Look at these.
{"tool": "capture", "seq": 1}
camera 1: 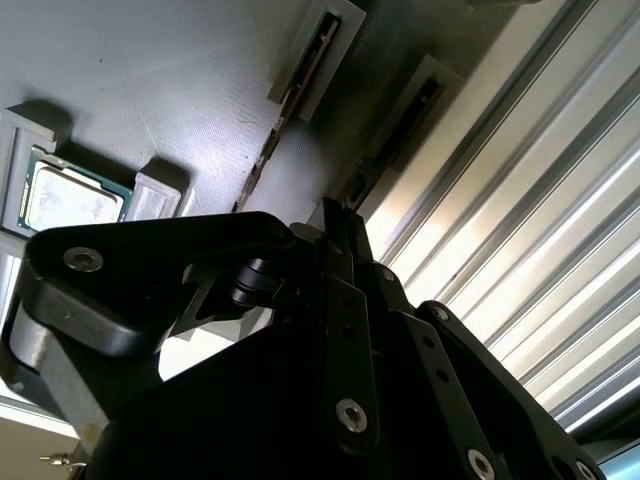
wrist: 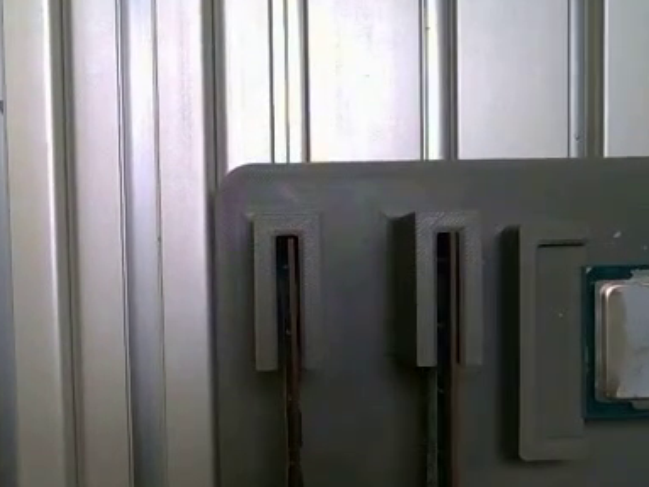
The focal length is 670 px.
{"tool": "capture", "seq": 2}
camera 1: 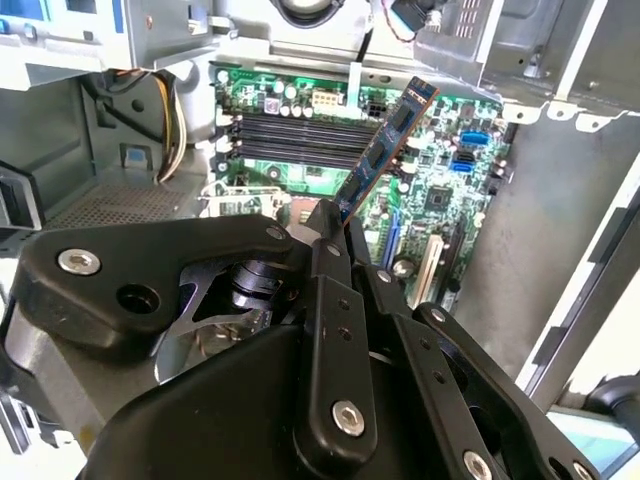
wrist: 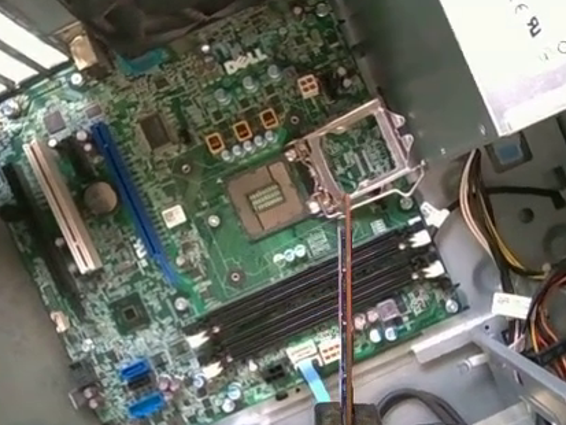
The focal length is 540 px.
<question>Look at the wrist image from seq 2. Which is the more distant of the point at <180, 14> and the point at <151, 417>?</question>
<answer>The point at <151, 417> is the farther one.</answer>
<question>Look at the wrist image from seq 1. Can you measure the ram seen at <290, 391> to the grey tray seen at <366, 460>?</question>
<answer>That's roughly 2.9 centimeters.</answer>
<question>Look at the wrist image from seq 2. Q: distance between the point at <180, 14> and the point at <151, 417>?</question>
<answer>approx 24.3 centimeters</answer>
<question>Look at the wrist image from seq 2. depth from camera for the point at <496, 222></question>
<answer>34.9 centimeters, roughly.</answer>
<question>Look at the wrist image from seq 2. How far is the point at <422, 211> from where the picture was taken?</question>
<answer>34.9 centimeters, roughly.</answer>
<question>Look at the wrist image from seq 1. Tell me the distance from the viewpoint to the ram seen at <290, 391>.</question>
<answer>16.3 centimeters, roughly.</answer>
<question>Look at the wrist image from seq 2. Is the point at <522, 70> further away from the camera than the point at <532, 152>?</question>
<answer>no</answer>
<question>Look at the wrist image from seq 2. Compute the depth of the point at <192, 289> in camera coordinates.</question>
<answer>Depth: 34.7 centimeters.</answer>
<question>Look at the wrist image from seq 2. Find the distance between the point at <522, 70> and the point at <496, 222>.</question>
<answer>~16.8 centimeters</answer>
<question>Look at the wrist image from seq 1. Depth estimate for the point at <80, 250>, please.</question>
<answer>I'd estimate 17.1 centimeters.</answer>
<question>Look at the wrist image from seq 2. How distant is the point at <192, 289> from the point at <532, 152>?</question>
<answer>My estimate is 23.8 centimeters.</answer>
